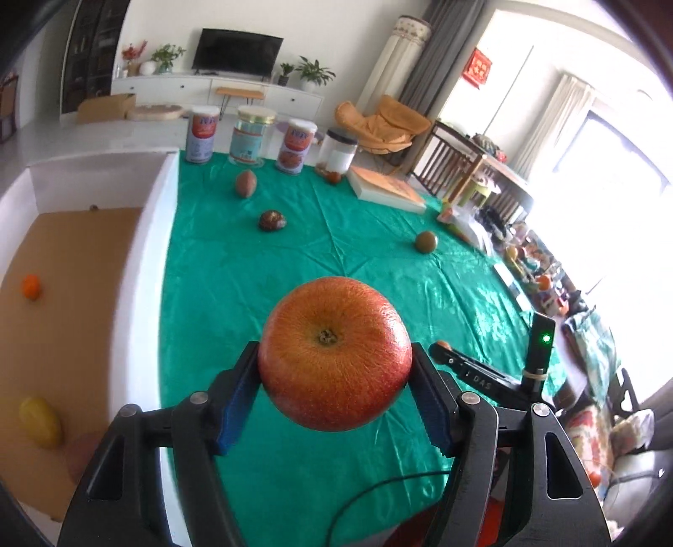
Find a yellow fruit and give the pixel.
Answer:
(40,422)

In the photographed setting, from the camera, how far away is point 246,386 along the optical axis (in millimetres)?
88

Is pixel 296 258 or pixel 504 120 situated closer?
pixel 296 258

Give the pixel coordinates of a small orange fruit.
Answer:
[30, 286]

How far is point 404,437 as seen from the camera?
0.835ft

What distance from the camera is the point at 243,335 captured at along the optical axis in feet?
0.90

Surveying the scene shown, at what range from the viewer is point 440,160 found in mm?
2137

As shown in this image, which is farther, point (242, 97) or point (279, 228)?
point (242, 97)

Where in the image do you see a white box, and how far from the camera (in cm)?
(147,269), 19.5 cm

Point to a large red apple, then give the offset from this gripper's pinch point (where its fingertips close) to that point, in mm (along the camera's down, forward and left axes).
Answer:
(335,354), offset (-8, -42, -1)

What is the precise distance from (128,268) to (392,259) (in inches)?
16.51

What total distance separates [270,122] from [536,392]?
0.63m

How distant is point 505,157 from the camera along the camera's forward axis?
2.32 metres

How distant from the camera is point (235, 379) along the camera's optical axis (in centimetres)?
8.5

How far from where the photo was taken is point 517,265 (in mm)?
824

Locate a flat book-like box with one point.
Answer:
[387,187]

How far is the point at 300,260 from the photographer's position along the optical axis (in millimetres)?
387

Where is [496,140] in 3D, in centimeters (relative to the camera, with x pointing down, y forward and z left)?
(-170.5, 242.0, -203.7)

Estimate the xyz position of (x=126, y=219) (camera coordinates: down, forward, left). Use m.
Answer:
(-0.089, 0.296, 0.315)

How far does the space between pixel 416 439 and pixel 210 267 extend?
33.9 centimetres

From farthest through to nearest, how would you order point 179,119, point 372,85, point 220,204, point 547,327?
point 372,85 → point 179,119 → point 220,204 → point 547,327

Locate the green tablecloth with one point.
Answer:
(379,261)

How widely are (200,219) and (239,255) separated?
0.10 m
